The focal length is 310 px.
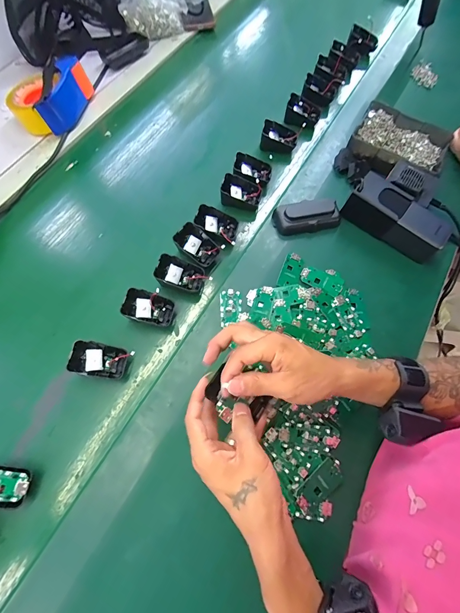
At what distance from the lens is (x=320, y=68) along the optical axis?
641 millimetres

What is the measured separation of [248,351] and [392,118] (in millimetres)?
564

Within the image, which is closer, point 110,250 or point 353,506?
point 353,506

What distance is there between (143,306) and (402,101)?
2.866 feet

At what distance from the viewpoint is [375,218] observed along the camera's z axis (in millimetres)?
490

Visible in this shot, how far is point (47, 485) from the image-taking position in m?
0.385

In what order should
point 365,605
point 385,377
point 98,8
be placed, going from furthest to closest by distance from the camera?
1. point 98,8
2. point 385,377
3. point 365,605

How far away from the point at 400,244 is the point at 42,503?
0.618 meters

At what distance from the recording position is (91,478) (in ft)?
1.240

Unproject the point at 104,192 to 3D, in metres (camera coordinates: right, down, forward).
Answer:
(-0.231, -0.211, 0.570)

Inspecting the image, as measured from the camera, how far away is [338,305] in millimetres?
455

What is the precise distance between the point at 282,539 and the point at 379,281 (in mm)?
385

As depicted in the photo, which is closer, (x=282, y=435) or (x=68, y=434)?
(x=282, y=435)

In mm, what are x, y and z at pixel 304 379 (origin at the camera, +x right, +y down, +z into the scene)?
(73, 71, 300)

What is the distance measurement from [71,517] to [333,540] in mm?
306

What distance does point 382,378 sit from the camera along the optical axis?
0.325m

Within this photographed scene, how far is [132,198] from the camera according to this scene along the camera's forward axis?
580 mm

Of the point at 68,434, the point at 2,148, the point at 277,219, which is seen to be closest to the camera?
the point at 68,434

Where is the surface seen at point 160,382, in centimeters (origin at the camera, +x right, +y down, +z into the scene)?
(-9.3, 10.2, 41.4)

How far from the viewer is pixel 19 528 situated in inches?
14.05

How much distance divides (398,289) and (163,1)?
2.606 feet

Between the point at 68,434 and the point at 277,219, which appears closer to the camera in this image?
the point at 68,434

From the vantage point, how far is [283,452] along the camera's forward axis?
375 millimetres
